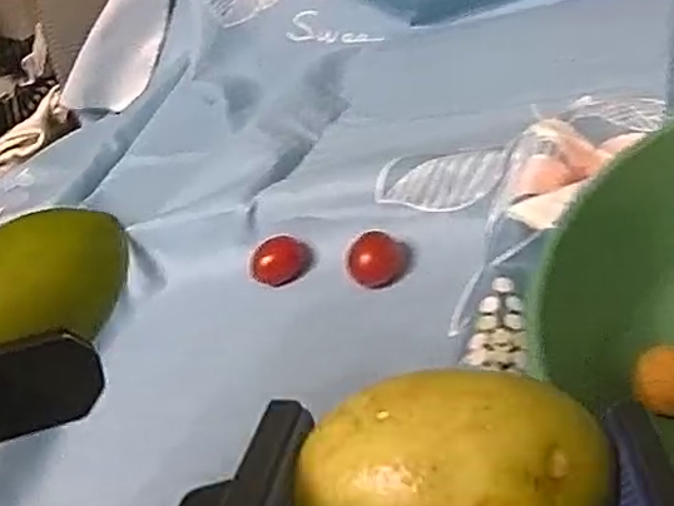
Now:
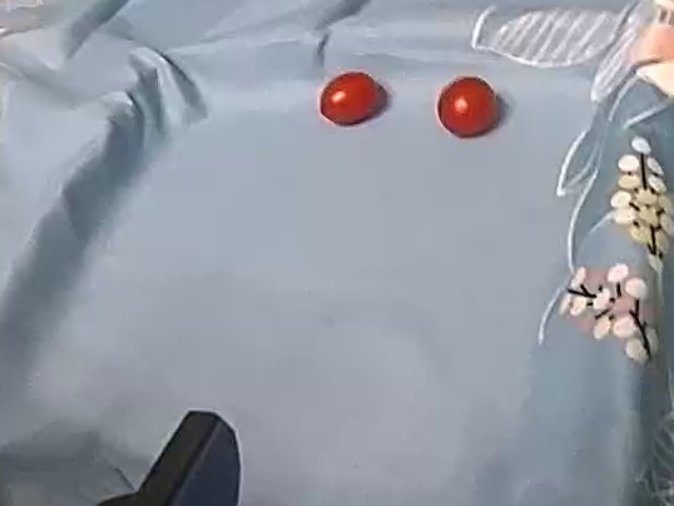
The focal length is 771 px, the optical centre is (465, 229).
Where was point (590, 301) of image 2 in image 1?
hidden
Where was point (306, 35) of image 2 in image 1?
[239, 205]
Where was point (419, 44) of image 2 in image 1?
[333, 203]
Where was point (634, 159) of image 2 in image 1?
[494, 300]
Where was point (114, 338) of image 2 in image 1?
[82, 492]
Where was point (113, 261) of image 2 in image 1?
[84, 424]
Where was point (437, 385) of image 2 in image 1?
out of view
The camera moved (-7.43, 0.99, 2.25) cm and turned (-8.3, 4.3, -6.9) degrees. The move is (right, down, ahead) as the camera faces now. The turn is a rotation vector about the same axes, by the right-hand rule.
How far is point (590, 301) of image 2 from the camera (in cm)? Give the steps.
Same point in image 1: hidden, so can't triangulate
Estimated depth ~ 24.7 cm
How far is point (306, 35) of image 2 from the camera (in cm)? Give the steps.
Same point in image 1: (239, 205)
Lens distortion: too large to triangulate
Estimated depth ~ 39.9 cm
